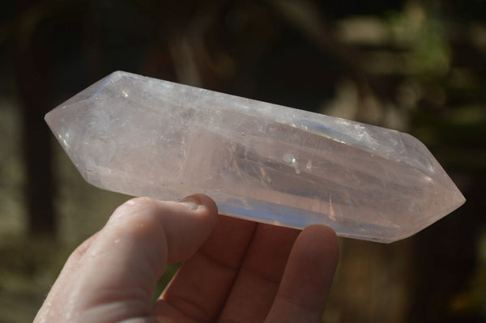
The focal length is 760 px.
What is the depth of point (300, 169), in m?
0.252
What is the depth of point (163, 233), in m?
0.234
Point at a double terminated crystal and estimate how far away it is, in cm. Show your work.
Location: (253, 159)
Endpoints: (45, 117), (463, 201)
Size in pixels = sqrt((463 - 45)^2 + (201 - 117)^2) = 426 px
Physical size: about 14.2 cm
Distance = focal length * physical size / size in pixels = 760 * 14.2 / 426 = 25.3 cm
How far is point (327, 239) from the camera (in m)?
0.255
